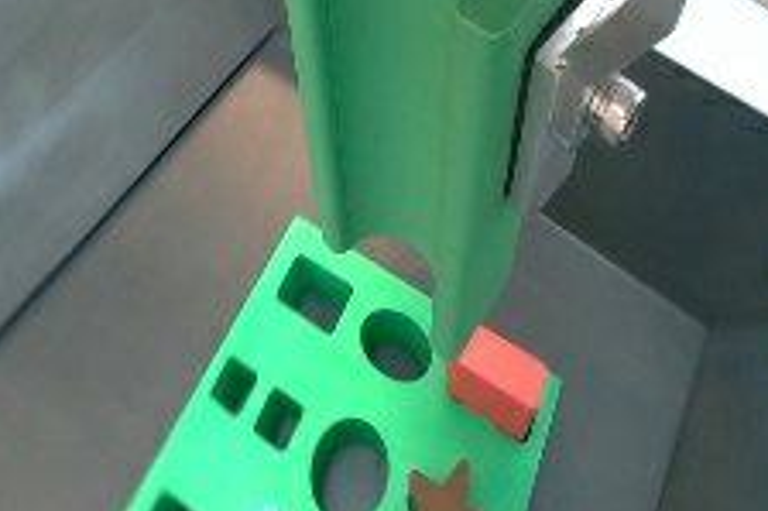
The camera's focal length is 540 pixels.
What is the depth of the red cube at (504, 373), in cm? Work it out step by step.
True span ≈ 5.0 cm
Edge pixels: (480, 413), (520, 349)
Span in the image = √((520 − 480)² + (413 − 349)²) = 75 px
Distance = focal length × true span / span in the image = 540 × 5.0 / 75 = 36.0 cm
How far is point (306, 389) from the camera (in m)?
0.379
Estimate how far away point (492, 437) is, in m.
0.365
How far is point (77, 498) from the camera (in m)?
0.392
